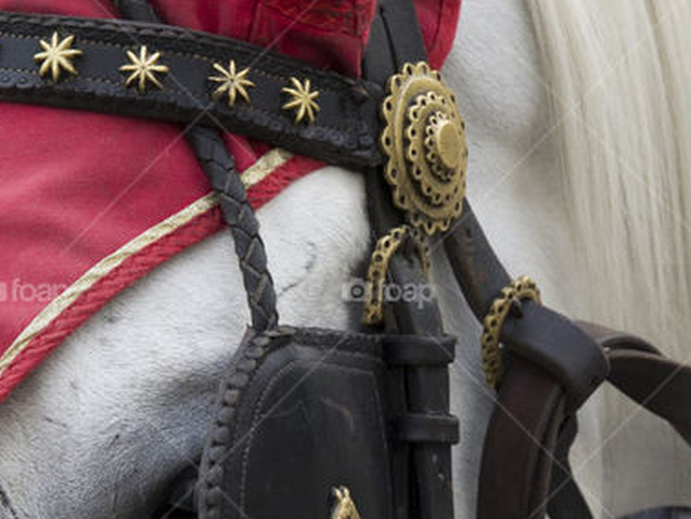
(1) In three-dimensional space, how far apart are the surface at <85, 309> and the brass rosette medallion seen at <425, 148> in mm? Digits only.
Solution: 130
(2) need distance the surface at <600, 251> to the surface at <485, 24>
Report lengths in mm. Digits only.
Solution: 85
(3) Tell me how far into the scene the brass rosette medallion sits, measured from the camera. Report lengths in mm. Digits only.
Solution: 1053
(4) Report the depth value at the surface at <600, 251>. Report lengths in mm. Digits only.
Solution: 1150
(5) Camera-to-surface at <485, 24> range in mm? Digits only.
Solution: 1139
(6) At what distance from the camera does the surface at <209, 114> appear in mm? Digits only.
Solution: 1020
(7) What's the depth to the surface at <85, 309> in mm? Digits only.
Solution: 992
